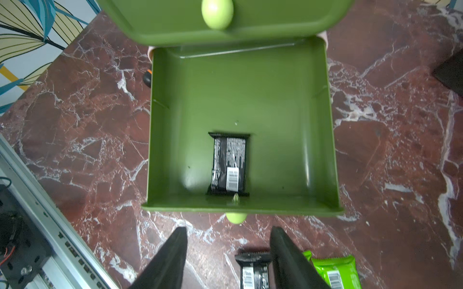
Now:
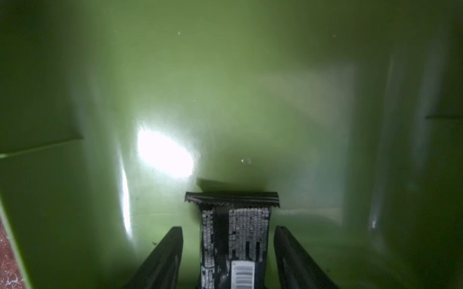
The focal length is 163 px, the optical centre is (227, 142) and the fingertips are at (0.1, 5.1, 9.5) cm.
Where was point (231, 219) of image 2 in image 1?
[227, 143]
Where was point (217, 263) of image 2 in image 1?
[220, 167]
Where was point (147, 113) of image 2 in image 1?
[195, 104]
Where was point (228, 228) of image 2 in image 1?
[226, 147]
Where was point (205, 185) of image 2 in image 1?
[217, 133]
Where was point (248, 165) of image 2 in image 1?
[237, 125]
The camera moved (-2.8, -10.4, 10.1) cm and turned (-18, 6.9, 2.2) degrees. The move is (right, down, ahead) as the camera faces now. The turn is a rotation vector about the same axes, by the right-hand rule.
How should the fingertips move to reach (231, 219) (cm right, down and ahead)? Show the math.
Match in image 1: (227, 143)
Lens distortion: small
Without the rotation = (227, 143) rotated by (18, -6.9, -2.2) degrees = (206, 90)
Parallax in y = 90 - 219 = -129 px
Pixels from centre = 90 - 142 = -52 px
Depth = (focal length * move down - pixels from centre * move ahead) / parallax = (163 * (-10.4) - (-52) * 10.1) / (-129) = (-1695.2 - (-525.2)) / (-129) = -1170 / (-129) = 9.1 cm
Right of the camera ~ 0.2 cm
Down from the camera ~ 4.1 cm
Offset = (right, down, depth) - fingertips = (0.2, 4.1, 9.1) - (0.1, 5.1, 9.5) = (0.1, -1.0, -0.4) cm
Between the fingers? maybe
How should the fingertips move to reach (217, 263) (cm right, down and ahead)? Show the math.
Match in image 1: (220, 167)
Lens distortion: small
Without the rotation = (220, 167) rotated by (18, -6.9, -2.2) degrees = (200, 116)
Parallax in y = 116 - 263 = -147 px
Pixels from centre = 116 - 142 = -26 px
Depth = (focal length * move down - pixels from centre * move ahead) / parallax = (163 * (-10.4) - (-26) * 10.1) / (-147) = (-1695.2 - (-262.6)) / (-147) = -1432.6 / (-147) = 9.7 cm
Right of the camera ~ -0.6 cm
Down from the camera ~ 6.7 cm
Offset = (right, down, depth) - fingertips = (-0.6, 6.7, 9.7) - (0.1, 5.1, 9.5) = (-0.7, 1.6, 0.2) cm
Between the fingers? maybe
